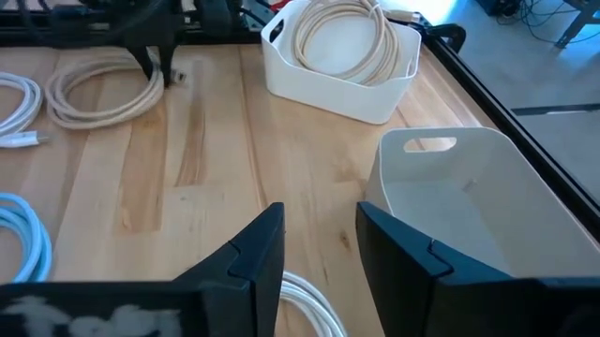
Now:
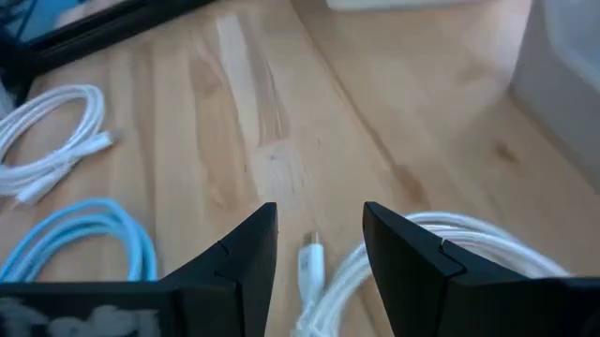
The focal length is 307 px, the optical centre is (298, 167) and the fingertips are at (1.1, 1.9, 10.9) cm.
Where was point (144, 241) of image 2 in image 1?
[45, 244]
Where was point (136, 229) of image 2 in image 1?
[40, 231]
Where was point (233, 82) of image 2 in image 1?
[171, 124]
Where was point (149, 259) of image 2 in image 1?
[44, 262]
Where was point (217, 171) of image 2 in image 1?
[132, 197]
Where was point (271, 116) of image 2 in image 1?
[192, 164]
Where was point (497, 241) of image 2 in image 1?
[320, 308]
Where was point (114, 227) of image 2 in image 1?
[18, 224]
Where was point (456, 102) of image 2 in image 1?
[328, 193]
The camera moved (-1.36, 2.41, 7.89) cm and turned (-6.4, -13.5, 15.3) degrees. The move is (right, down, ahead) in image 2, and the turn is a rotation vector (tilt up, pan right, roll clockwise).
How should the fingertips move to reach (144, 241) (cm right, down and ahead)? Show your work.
In image 1: (45, 244)
Lens distortion: small, but the point shifts too little to triangulate reliably
Depth ≈ 22.5 cm
Right of the camera = (x − centre x) × depth / focal length = (144 − 298) × 22.5 / 307 = -11.3 cm
Down from the camera = (y − centre y) × depth / focal length = (241 − 167) × 22.5 / 307 = 5.4 cm
From the fingertips = (right, down, depth) − fingertips = (-11.3, 5.4, 22.5) − (1.1, 1.9, 10.9) = (-12.4, 3.5, 11.6) cm
Between the fingers? no
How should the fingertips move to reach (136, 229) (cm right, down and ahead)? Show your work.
In image 1: (40, 231)
Lens distortion: small, but the point shifts too little to triangulate reliably
Depth ≈ 22.7 cm
Right of the camera = (x − centre x) × depth / focal length = (136 − 298) × 22.7 / 307 = -12.0 cm
Down from the camera = (y − centre y) × depth / focal length = (229 − 167) × 22.7 / 307 = 4.6 cm
From the fingertips = (right, down, depth) − fingertips = (-12.0, 4.6, 22.7) − (1.1, 1.9, 10.9) = (-13.1, 2.7, 11.8) cm
Between the fingers? no
